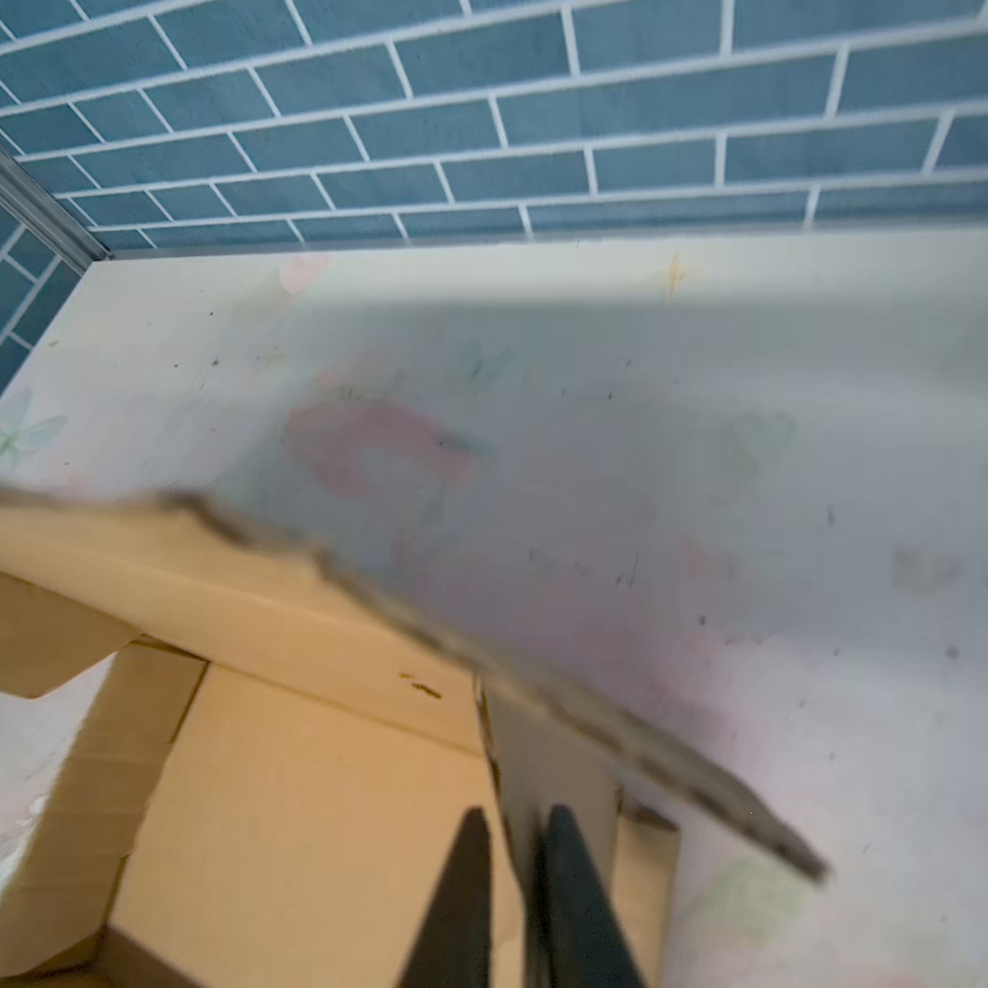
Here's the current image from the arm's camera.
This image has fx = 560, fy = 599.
I need to center on the box at (300, 729). Shift left or right? Answer in JSON.

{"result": "left"}

How far must the end effector move forward until its tips are level with the box at (300, 729) (mm)? Answer in JSON.

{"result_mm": 178}

